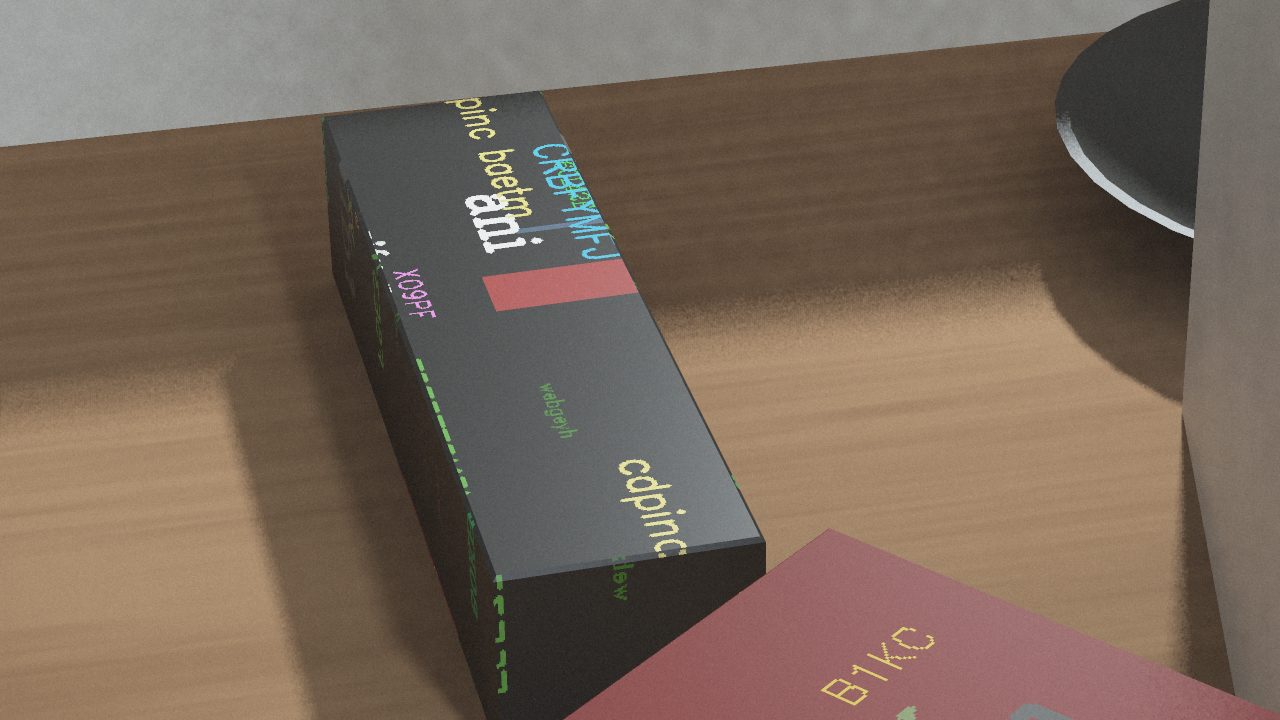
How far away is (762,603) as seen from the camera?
31.6 centimetres

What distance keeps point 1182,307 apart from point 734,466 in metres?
0.113

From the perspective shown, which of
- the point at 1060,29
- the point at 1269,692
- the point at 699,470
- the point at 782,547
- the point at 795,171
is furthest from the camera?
the point at 1060,29

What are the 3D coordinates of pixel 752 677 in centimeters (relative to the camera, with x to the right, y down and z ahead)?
(1.0, 2.7, 30.6)

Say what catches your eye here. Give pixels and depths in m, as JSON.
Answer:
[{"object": "box", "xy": [528, 401], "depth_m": 0.638}]

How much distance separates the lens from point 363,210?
27.70 inches

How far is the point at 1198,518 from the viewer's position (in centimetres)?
67.1

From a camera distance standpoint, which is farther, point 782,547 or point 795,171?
point 795,171

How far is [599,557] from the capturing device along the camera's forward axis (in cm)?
59.3

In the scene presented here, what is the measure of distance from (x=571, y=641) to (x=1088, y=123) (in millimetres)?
228

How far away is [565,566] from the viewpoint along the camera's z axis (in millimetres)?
592

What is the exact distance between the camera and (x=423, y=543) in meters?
0.669

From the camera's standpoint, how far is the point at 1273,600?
57.3cm

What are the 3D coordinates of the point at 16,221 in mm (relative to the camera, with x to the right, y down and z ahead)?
(-139, -31, 786)

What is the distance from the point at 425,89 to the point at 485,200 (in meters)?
0.195

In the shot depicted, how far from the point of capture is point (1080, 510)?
67.5 cm

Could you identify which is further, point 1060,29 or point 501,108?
point 1060,29

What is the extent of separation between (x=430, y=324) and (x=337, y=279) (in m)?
0.093
